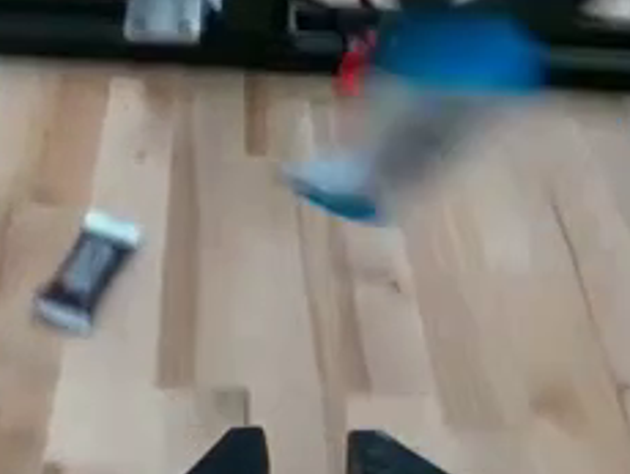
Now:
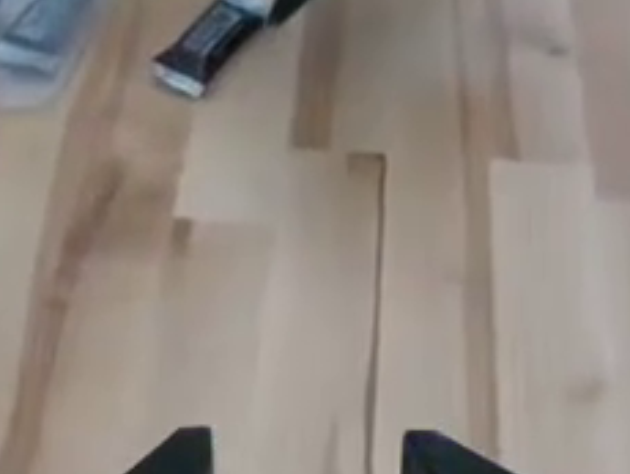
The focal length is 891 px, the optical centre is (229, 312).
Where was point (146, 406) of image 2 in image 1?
out of view
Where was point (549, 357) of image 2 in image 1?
out of view
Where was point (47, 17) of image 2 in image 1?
out of view
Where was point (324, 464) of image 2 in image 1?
out of view
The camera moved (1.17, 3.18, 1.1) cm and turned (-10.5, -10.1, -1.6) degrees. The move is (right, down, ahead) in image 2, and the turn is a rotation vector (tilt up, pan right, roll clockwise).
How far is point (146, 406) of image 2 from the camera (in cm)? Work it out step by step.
In image 1: out of view, so can't triangulate
Estimated depth ≈ 32.5 cm
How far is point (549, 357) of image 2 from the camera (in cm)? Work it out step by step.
In image 1: out of view, so can't triangulate
Estimated depth ≈ 32.7 cm
